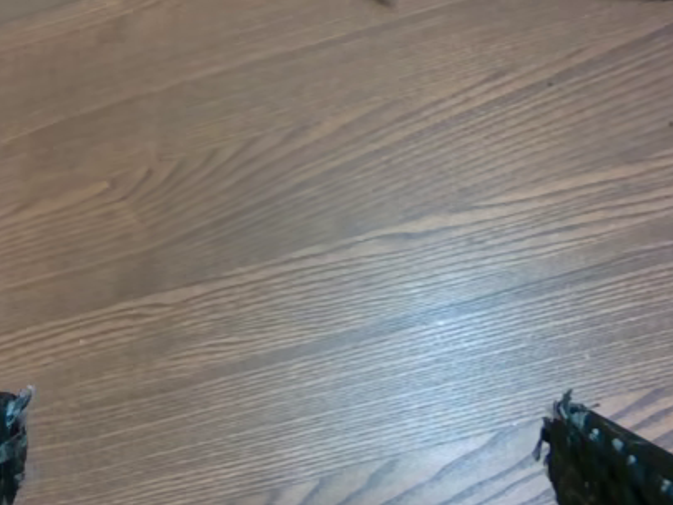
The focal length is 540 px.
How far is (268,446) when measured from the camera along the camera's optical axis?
37.0 cm

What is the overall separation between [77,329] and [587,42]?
0.502m

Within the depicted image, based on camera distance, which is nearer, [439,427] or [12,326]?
[439,427]

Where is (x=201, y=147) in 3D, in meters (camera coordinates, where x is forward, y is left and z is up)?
(0.478, 0.122, 0.095)

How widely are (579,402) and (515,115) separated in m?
0.234

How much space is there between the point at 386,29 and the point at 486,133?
0.496 ft

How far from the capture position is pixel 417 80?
1.606 ft

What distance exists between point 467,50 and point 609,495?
0.477 m

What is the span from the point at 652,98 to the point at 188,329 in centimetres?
42.2

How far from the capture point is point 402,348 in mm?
391

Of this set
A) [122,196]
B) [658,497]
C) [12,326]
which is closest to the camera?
[658,497]

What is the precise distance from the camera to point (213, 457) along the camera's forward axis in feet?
1.211

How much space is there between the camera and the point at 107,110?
50.5 cm

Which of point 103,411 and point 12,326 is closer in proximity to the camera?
point 103,411

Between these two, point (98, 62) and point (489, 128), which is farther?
point (98, 62)

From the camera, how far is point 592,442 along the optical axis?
87 mm

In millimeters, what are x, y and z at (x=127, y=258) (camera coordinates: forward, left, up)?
(436, 174, -5)

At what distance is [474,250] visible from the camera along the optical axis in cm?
41.8

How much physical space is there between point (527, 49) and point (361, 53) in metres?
0.149

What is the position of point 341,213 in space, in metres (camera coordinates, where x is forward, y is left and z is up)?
(0.439, -0.003, 0.032)

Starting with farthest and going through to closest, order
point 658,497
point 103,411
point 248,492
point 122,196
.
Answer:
1. point 122,196
2. point 103,411
3. point 248,492
4. point 658,497

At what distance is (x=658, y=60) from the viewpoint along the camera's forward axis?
0.477 metres

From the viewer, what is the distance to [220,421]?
37.9 centimetres
